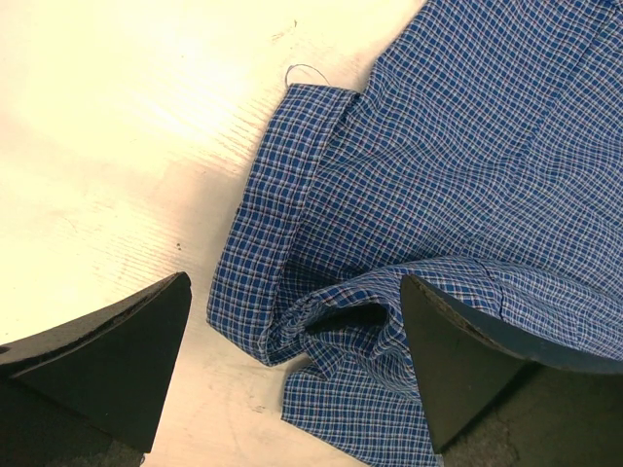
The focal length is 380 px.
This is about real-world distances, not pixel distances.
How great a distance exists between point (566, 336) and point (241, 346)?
24.1 cm

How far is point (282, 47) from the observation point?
24.0cm

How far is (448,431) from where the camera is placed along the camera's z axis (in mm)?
100

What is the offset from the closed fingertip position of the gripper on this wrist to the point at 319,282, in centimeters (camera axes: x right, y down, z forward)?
(1.2, 1.4, 11.4)

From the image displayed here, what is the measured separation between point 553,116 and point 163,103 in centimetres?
28.1

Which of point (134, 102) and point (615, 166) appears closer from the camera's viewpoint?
point (134, 102)

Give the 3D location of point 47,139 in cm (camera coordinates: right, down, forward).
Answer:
(-15.3, -5.7, 22.1)

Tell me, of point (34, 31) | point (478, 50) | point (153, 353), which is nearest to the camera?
point (153, 353)

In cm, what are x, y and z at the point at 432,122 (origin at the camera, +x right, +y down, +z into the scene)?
(8.6, -8.1, 26.6)

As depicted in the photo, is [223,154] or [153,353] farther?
[223,154]

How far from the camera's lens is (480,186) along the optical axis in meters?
0.28

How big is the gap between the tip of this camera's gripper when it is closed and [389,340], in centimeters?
8.5

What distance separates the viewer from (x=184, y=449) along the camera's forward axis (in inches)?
10.87

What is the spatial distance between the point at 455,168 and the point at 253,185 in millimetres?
148

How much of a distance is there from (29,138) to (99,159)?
3.8 cm

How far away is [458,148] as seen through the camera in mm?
274

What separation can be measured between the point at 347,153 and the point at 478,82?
11.0cm

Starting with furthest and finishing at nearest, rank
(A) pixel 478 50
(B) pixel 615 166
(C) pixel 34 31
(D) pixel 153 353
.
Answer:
(B) pixel 615 166, (A) pixel 478 50, (C) pixel 34 31, (D) pixel 153 353

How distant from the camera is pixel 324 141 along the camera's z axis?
0.727 ft

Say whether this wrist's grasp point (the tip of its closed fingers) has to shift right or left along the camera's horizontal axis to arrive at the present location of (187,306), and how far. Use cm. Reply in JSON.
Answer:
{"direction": "left", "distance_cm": 4.1}

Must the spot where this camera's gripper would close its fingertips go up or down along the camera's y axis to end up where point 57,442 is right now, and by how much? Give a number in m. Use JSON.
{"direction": "down", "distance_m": 0.022}

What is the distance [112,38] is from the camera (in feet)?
0.72

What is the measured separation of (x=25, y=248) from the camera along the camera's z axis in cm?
22.9

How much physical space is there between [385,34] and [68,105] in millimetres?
203

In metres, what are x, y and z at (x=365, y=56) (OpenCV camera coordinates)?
(0.037, -0.121, 0.254)

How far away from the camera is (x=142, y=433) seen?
0.350 feet
